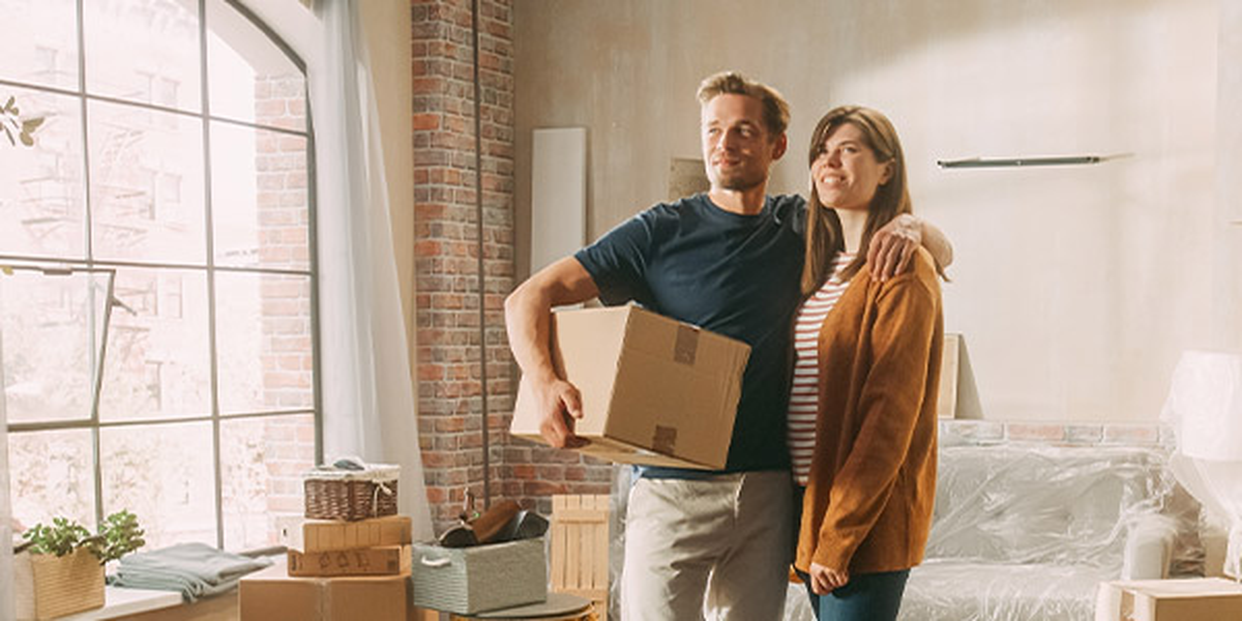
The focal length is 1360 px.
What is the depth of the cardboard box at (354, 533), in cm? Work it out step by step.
Edge pixels: (281, 536), (412, 531)
Real size ≈ 37.6 cm
Apparent size = √((412 - 281)² + (536 - 531)²) = 131 px
Depth = focal length × real size / apparent size = 1360 × 37.6 / 131 = 390.4 cm
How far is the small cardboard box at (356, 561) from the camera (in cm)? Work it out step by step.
Edge pixels: (286, 565), (410, 560)
Real size ≈ 35.3 cm
Apparent size = √((410 - 286)² + (565 - 560)²) = 124 px
Depth = focal length × real size / apparent size = 1360 × 35.3 / 124 = 387.2 cm
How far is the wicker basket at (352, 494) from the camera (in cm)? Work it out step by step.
Edge pixels: (303, 491), (398, 491)
Real size ≈ 27.7 cm
Apparent size = 398 - 303 = 95 px
Depth = focal length × real size / apparent size = 1360 × 27.7 / 95 = 396.5 cm
